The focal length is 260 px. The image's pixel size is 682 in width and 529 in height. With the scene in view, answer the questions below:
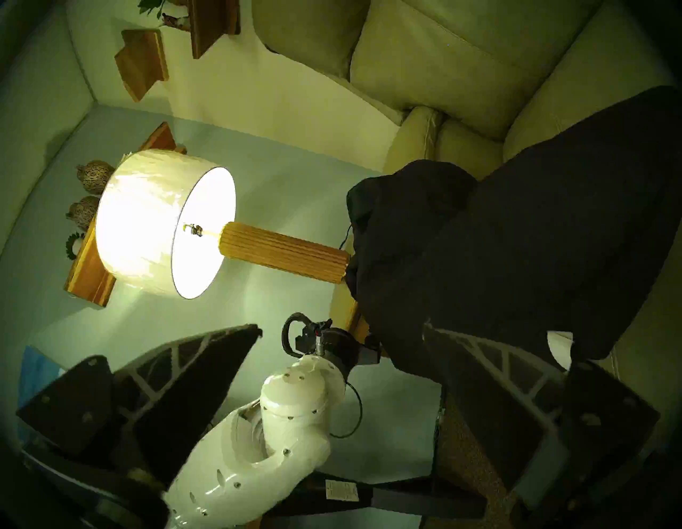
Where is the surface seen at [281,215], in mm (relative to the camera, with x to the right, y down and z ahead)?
(-290, -229, 1335)

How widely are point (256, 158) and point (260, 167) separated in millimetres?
67

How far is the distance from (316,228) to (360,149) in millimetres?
524

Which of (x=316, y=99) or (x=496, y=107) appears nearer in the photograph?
(x=496, y=107)

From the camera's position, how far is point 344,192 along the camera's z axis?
4.791 ft

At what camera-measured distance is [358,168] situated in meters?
1.549

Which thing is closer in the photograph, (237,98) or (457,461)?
(457,461)

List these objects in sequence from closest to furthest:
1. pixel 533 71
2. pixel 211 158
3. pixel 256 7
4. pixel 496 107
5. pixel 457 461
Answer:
pixel 533 71 → pixel 496 107 → pixel 256 7 → pixel 457 461 → pixel 211 158

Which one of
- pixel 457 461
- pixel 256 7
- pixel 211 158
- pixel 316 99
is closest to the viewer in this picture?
pixel 256 7

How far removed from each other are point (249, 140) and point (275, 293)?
0.933 m

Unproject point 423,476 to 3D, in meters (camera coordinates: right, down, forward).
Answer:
(0.378, 0.949, 0.988)

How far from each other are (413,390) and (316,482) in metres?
0.599

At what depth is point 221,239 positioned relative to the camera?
81.1 cm

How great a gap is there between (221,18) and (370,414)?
5.773 feet

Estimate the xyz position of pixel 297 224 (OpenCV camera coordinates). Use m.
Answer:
(-0.208, -0.184, 1.335)

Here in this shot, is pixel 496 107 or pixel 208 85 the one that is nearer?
pixel 496 107

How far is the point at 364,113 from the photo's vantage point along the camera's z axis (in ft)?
3.997

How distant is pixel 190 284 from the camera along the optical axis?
856mm

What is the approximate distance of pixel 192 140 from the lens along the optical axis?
139.8 cm

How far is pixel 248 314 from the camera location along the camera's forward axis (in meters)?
1.126

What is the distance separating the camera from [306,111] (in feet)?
4.177

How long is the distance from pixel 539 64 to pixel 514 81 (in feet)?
0.177

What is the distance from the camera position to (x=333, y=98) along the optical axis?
1180 mm
